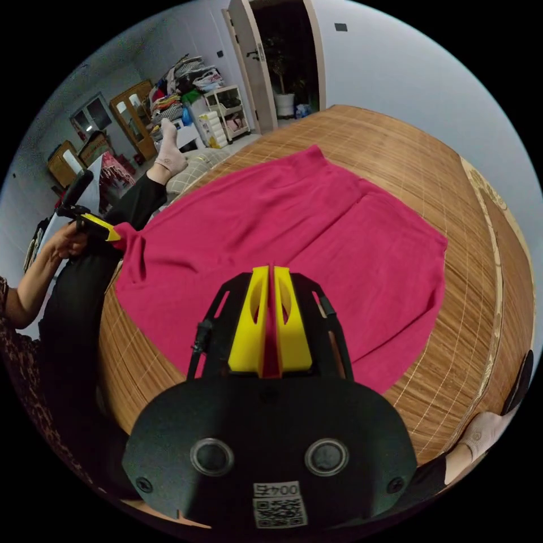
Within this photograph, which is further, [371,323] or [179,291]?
[179,291]

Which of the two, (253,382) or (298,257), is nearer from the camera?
(253,382)

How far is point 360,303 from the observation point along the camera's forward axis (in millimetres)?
194

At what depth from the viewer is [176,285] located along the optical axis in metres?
0.257

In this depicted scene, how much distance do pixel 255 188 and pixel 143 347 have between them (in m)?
0.400

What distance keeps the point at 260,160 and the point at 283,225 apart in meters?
0.276

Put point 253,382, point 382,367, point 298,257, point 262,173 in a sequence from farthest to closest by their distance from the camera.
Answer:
point 262,173 > point 298,257 > point 382,367 > point 253,382

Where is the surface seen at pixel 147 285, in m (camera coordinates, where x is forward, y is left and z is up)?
(0.269, 0.258, -0.022)

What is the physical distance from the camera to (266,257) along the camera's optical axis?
0.243 meters

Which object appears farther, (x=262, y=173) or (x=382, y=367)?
(x=262, y=173)

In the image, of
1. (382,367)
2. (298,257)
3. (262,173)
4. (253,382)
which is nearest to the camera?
(253,382)

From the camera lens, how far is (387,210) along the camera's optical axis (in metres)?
0.241

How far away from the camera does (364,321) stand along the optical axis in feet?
0.603

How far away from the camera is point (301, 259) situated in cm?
23.2

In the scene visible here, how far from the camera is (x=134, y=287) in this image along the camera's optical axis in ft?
0.873

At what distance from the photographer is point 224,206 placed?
31.4 centimetres

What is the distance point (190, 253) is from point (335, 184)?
0.315 metres

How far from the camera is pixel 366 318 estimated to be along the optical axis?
185 mm

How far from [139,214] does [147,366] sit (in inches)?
21.01

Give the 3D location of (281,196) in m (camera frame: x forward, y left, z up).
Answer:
(0.292, -0.020, 0.157)

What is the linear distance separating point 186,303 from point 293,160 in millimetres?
398

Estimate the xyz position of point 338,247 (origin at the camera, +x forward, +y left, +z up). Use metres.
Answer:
(0.230, -0.103, 0.043)

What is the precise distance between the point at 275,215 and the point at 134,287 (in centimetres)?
33.4
